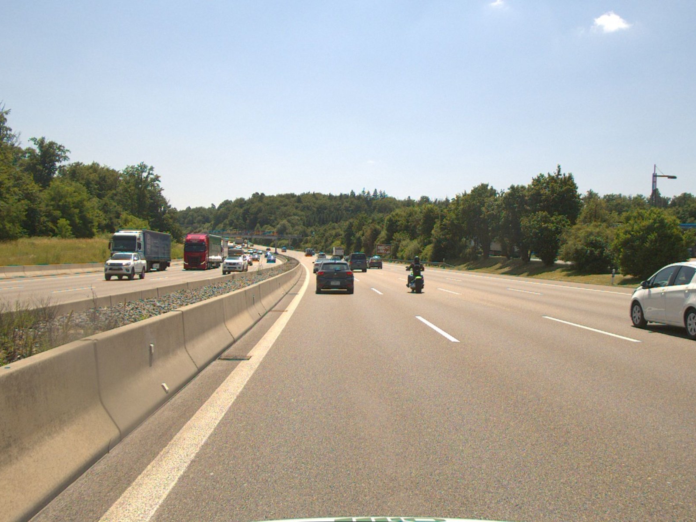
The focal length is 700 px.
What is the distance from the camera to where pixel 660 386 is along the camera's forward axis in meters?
8.61

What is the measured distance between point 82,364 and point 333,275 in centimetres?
2441

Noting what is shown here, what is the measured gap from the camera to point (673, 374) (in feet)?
31.2

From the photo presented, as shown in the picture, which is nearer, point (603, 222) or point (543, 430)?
point (543, 430)

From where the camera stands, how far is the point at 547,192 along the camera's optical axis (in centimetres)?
7908

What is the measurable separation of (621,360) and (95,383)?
8033 millimetres

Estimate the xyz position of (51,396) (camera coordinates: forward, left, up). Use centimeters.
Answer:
(487, 205, -89)

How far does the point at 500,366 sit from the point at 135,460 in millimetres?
6153

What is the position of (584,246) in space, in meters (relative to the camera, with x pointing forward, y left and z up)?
(63.78, -21.53, 1.22)

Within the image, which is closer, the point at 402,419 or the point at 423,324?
the point at 402,419

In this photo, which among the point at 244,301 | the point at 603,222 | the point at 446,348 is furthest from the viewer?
the point at 603,222

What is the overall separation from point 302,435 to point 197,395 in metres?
2.23

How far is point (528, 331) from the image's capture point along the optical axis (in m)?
15.3

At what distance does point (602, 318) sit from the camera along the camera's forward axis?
18250 millimetres

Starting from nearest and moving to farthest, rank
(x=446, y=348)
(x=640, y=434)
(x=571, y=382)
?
1. (x=640, y=434)
2. (x=571, y=382)
3. (x=446, y=348)

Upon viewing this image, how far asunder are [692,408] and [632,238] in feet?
164

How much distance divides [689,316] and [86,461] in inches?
494

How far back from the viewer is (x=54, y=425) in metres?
4.85

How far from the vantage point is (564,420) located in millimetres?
6804

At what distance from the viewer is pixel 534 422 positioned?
6740 mm

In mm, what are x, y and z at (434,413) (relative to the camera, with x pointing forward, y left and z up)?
(7089, -870, -1462)

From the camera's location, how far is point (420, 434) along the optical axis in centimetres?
632

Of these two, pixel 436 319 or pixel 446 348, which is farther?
pixel 436 319
